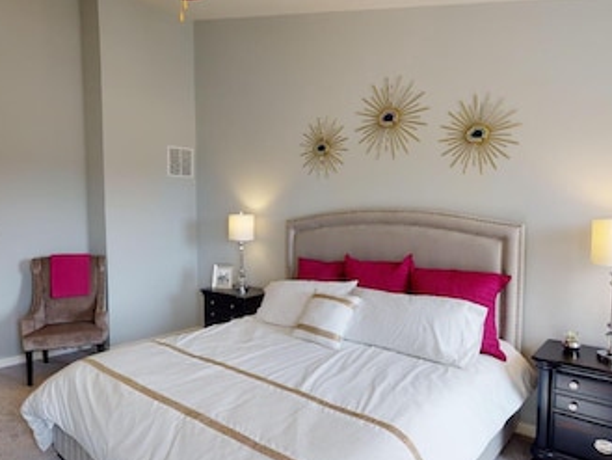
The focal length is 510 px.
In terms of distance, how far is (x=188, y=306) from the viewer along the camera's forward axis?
517cm

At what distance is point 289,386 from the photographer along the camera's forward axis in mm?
2443

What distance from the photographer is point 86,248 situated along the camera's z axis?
475 centimetres

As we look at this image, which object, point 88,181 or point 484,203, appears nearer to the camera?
point 484,203

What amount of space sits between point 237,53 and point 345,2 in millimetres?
1263

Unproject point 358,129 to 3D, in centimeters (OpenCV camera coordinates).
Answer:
(39, -78, 401)

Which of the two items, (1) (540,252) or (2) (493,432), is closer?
(2) (493,432)

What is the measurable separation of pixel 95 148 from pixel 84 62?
31.4 inches

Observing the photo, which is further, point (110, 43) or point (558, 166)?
point (110, 43)

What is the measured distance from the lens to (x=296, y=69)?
4316 mm

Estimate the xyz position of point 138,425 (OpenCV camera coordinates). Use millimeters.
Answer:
(-740, 859, 2175)

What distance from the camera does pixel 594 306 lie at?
3109 millimetres

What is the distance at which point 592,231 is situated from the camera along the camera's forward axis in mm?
2941

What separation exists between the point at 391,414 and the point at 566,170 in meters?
1.96

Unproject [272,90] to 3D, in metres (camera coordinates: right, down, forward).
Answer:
(-0.31, -1.22, 4.48)

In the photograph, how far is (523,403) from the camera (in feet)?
10.4

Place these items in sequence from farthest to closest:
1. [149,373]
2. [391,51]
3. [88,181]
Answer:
[88,181] > [391,51] > [149,373]

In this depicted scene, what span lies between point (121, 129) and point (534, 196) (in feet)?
11.3

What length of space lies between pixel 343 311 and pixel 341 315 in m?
0.03

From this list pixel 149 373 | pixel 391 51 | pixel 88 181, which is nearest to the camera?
pixel 149 373

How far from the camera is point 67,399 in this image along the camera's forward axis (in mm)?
2570

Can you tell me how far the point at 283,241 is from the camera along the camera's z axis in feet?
14.8

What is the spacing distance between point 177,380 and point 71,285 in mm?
2435
